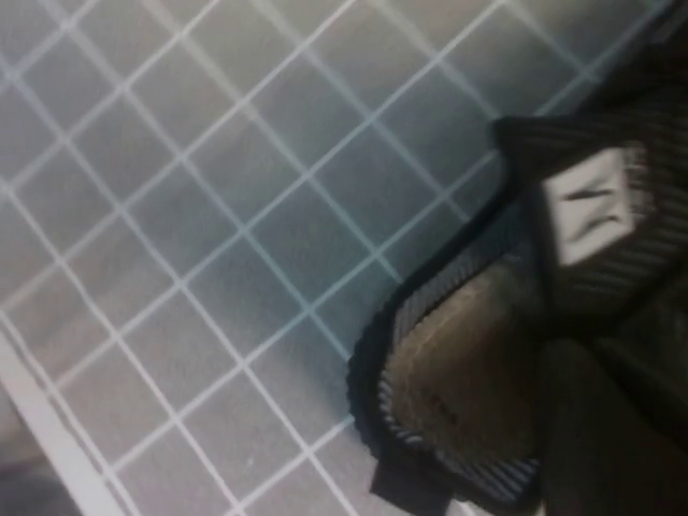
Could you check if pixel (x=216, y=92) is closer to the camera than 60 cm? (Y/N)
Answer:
Y
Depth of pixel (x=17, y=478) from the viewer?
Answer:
approximately 30 cm
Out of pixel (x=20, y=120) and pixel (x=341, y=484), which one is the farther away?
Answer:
pixel (x=20, y=120)
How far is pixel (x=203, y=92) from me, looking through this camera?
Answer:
approximately 31 cm
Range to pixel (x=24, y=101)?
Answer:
approximately 32 cm
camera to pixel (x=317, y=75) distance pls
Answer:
approximately 30 cm
